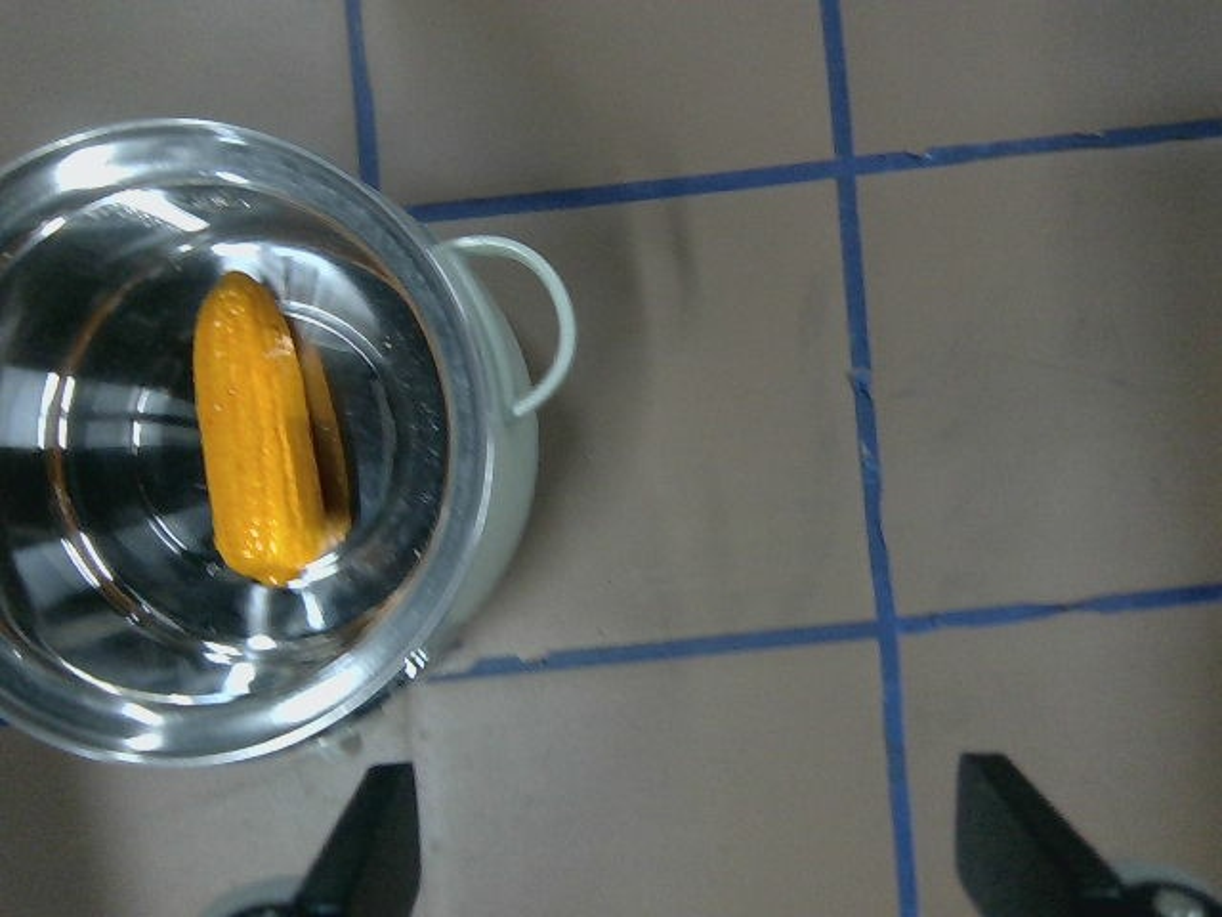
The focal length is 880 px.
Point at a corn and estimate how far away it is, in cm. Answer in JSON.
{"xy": [273, 526], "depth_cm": 36.7}
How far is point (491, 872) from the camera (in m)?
0.460
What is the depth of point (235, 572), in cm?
40.8
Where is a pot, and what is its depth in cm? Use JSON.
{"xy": [142, 654], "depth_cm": 36.9}
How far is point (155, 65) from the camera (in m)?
0.450
